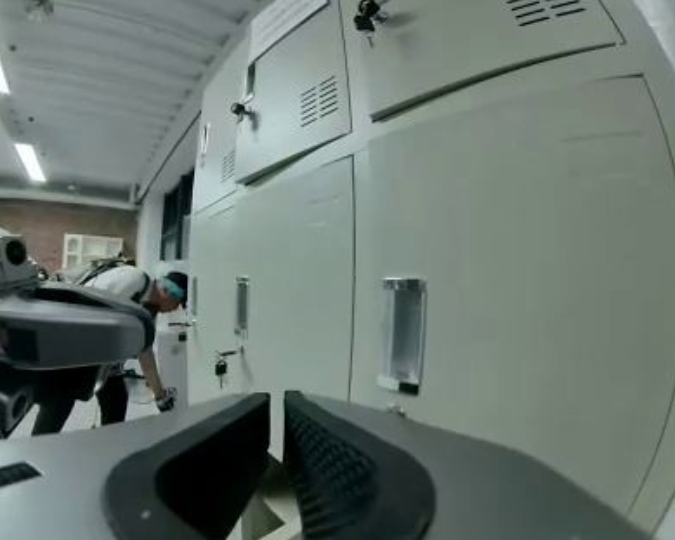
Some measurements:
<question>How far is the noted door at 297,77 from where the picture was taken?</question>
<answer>I'd say 35 cm.</answer>
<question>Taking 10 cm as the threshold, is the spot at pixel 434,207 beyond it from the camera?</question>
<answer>yes</answer>
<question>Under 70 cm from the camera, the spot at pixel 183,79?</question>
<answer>no</answer>
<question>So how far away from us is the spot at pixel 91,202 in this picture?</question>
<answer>Looks like 303 cm.</answer>
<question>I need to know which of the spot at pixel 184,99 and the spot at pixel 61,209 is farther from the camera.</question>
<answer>The spot at pixel 61,209.</answer>
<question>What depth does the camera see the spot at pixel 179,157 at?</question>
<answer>248 cm from the camera.</answer>
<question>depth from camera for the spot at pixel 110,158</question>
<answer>Roughly 256 cm from the viewpoint.</answer>
